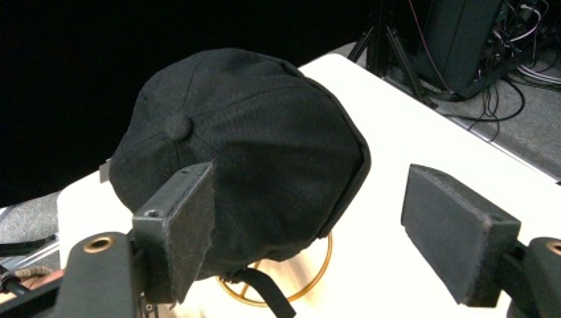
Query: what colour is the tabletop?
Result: The tabletop is white.
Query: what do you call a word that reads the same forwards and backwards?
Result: It's called a palindrome.
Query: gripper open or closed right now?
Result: It's open.
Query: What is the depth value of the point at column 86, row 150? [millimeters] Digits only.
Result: 1108
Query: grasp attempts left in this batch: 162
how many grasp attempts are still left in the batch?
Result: There are 162 grasp attempts left in the batch.
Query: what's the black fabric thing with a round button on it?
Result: It's a baseball-style cap.
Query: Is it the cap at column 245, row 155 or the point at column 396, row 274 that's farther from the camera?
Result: point at column 396, row 274
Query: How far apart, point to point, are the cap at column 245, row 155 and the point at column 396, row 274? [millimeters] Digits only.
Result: 256
